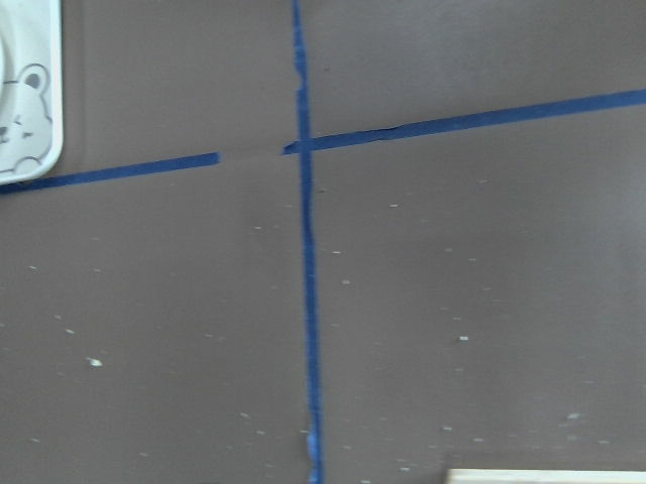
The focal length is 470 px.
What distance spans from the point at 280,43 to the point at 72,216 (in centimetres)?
22.5

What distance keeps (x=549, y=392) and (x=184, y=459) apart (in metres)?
0.268

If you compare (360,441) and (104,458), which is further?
(104,458)

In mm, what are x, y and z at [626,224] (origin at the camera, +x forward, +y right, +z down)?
(306, 198, -11)

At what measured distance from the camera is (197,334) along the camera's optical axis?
362 mm

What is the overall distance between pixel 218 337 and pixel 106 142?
19.1 centimetres

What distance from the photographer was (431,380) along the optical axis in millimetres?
323

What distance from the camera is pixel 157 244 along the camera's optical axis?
1.232 ft

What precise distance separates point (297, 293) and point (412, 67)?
18.8 centimetres

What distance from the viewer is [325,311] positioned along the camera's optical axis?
34.2 cm

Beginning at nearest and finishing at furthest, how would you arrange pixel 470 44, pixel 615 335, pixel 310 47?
pixel 615 335, pixel 470 44, pixel 310 47

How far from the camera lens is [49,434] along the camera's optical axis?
38.1cm

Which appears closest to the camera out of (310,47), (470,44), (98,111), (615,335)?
(615,335)

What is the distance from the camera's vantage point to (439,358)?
0.323 metres

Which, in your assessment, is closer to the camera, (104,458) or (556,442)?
(556,442)

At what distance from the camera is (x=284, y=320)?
1.143ft

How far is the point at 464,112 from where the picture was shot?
333 mm

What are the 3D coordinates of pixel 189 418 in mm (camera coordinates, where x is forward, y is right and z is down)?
(357, -103, 137)

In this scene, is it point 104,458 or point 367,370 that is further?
point 104,458

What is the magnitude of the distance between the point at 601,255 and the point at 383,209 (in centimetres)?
14.7

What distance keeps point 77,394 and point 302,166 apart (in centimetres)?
26.0

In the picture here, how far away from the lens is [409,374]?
326mm

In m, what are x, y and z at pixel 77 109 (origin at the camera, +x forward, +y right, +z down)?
(0.403, -0.214, -0.114)
